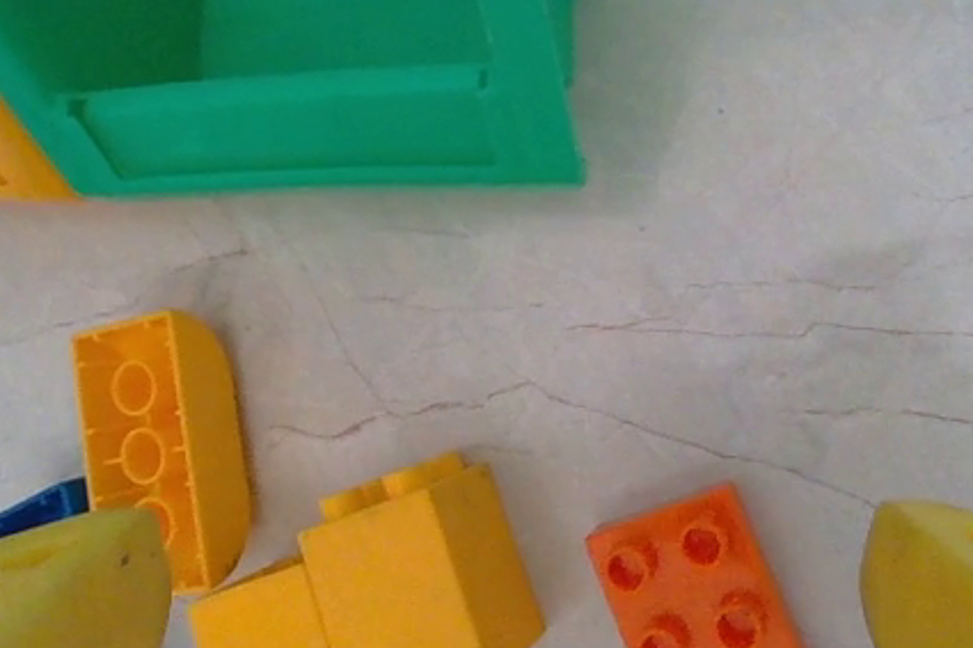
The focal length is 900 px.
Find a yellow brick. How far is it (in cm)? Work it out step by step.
Location: (424, 598)
Edge pixels: (322, 618), (519, 556)
Span in the image = √((519 - 322)² + (618 - 556)²) = 207 px
True span ≈ 4.2 cm
Depth = focal length × true span / span in the image = 900 × 4.2 / 207 = 18.3 cm
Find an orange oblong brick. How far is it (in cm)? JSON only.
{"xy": [687, 582], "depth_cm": 17.5}
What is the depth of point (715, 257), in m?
0.19
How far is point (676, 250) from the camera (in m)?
0.19
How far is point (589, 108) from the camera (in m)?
0.20
